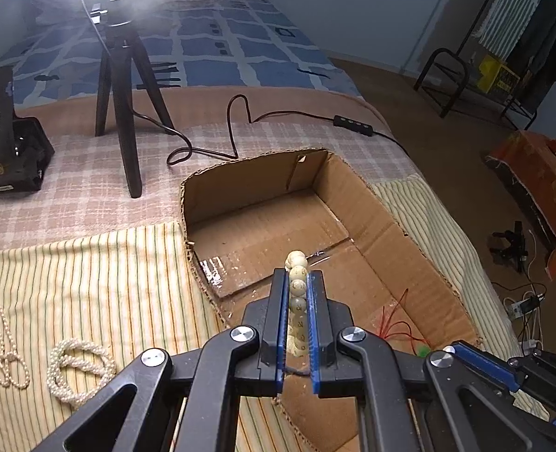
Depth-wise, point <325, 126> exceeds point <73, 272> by 21.8 cm.
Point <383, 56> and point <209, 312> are 198.6 cm apart.
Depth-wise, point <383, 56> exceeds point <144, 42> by 107.3 cm.
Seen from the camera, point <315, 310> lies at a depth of 9.3 cm.
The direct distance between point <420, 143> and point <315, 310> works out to 134.1 cm.
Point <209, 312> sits 22.5 cm from the camera.
